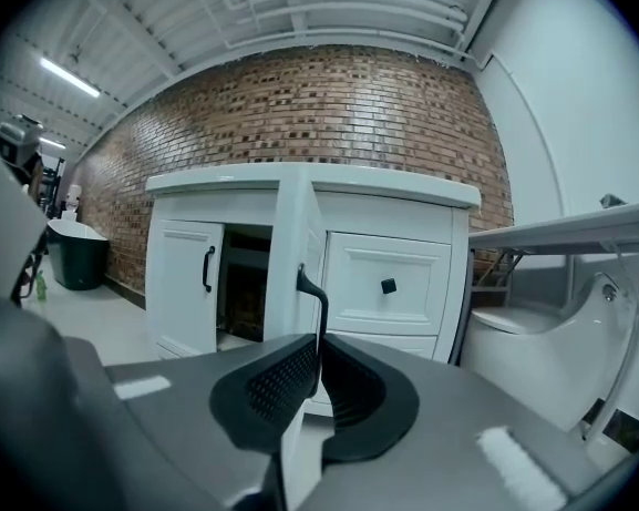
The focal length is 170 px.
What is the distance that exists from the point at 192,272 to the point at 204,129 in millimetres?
1270

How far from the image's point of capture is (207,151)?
0.942 m

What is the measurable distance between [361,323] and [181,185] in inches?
24.24

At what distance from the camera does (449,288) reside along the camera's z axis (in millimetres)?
331

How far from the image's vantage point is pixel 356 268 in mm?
359

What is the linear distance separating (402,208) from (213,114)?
5.109 ft

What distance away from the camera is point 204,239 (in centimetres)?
41.2

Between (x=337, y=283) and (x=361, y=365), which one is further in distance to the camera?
(x=337, y=283)

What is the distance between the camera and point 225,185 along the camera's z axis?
0.383 m

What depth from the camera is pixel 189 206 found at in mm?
423

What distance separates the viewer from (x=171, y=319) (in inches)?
16.89

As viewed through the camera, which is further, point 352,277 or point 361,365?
point 352,277

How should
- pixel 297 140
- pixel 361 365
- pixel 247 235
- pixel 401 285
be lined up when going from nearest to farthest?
pixel 361 365
pixel 401 285
pixel 247 235
pixel 297 140

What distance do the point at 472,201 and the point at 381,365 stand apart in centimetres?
43.1

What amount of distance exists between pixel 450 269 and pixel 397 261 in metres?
0.137

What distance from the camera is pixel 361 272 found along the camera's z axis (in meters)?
0.357

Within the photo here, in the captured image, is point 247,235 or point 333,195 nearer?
point 333,195

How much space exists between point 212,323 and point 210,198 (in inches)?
13.83

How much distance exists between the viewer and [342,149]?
822 mm

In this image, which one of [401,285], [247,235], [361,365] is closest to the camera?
[361,365]

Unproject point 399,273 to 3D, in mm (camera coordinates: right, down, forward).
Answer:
(175, 39, 346)

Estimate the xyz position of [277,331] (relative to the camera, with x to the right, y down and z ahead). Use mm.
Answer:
(-28, 50, 103)

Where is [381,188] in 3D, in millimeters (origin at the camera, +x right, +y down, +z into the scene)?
(133, -143, 332)
